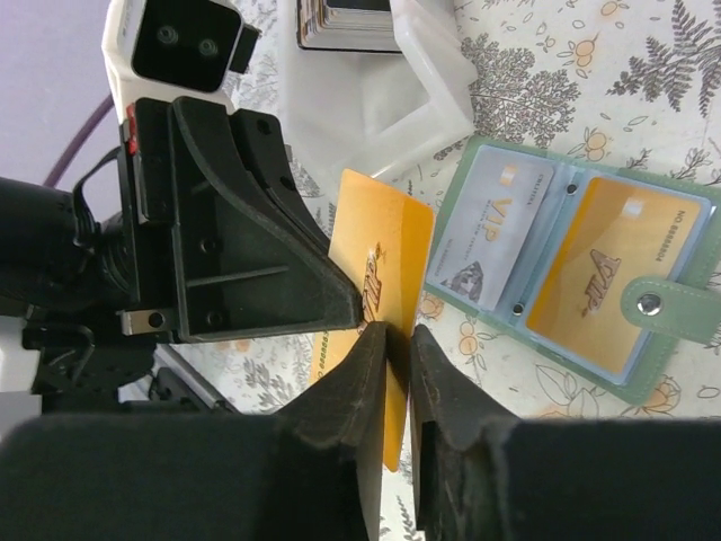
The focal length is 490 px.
<question>the spot at pixel (215, 74) further from lens than the spot at pixel (482, 211)
(yes/no)</question>
<answer>no</answer>
<question>Give me the depth of the spot at pixel (320, 56).</question>
<answer>~37.7 cm</answer>
<question>Checking: how far is the spot at pixel (255, 133) from my camera right now?</question>
<answer>~22.0 cm</answer>
